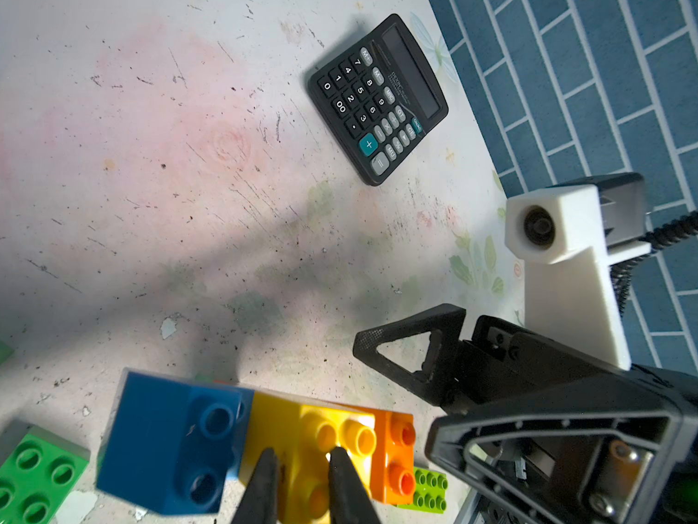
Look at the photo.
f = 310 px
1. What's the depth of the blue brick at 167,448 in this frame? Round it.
about 0.08 meters
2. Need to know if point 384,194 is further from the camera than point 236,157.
yes
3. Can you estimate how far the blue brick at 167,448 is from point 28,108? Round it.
about 0.21 meters
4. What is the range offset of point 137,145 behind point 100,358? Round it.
about 0.04 meters
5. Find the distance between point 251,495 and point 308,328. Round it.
about 0.19 meters
